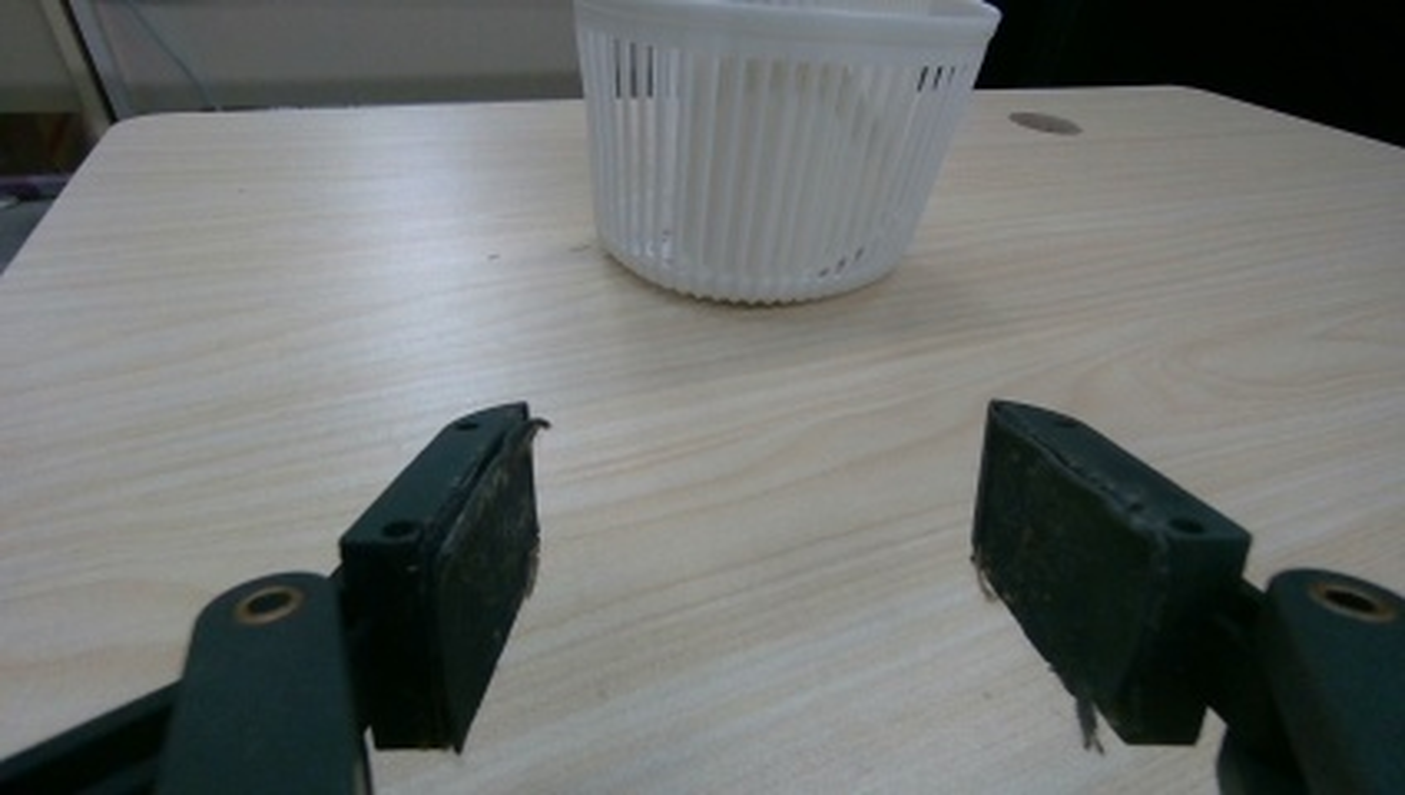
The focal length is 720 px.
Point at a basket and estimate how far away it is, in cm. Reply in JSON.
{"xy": [773, 107], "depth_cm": 20.9}
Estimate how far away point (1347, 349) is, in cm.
28.3
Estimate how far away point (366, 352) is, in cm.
21.5
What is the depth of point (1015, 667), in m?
0.149
